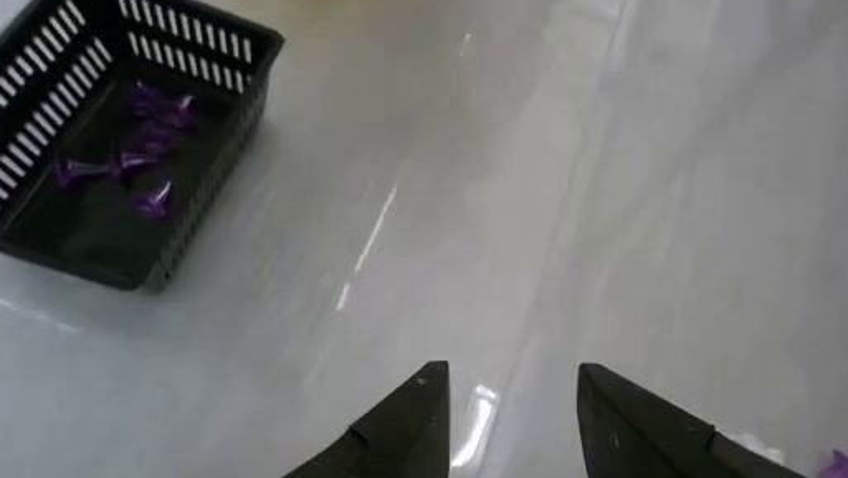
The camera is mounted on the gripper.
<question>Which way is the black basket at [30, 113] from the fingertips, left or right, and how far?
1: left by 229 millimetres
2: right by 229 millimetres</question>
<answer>1</answer>
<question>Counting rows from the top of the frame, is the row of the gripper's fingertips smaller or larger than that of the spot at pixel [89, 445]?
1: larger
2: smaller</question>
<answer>2</answer>
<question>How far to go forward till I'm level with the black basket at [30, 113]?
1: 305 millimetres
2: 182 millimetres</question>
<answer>2</answer>
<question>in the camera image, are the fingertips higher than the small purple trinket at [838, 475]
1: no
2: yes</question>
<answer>2</answer>
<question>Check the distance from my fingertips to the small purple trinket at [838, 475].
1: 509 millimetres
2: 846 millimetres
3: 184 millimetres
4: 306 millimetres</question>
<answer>4</answer>
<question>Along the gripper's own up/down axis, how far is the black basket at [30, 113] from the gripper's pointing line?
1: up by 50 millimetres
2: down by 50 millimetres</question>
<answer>1</answer>
